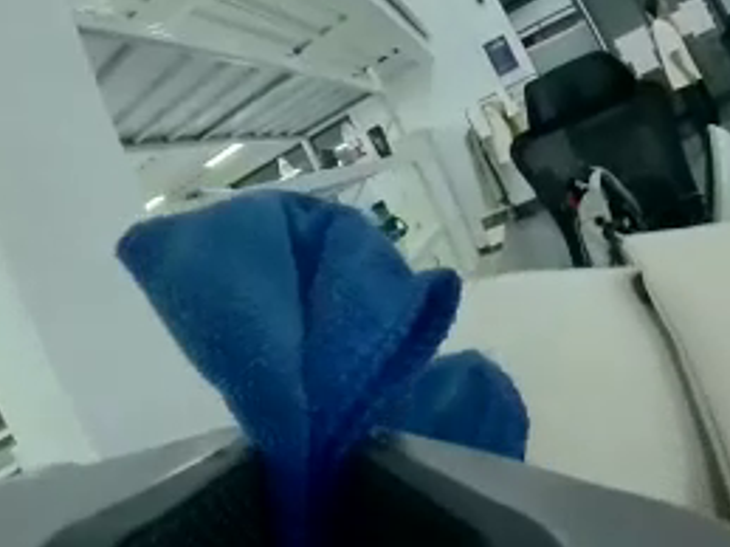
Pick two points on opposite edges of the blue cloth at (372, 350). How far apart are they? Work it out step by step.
Physical size ≈ 5.7 cm
Opposite edges: (237, 417), (454, 310)
Size in the image = √((454 - 237)² + (417 - 310)²) = 242 px
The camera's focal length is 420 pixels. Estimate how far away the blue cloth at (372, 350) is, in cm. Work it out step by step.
Depth = focal length · physical size / size in the image = 420 · 5.7 / 242 = 9.9 cm
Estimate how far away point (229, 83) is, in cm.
137.6
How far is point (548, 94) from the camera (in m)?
1.190
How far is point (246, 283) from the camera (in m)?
0.093
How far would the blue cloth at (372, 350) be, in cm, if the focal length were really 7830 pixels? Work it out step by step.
Depth = focal length · physical size / size in the image = 7830 · 5.7 / 242 = 184.4 cm
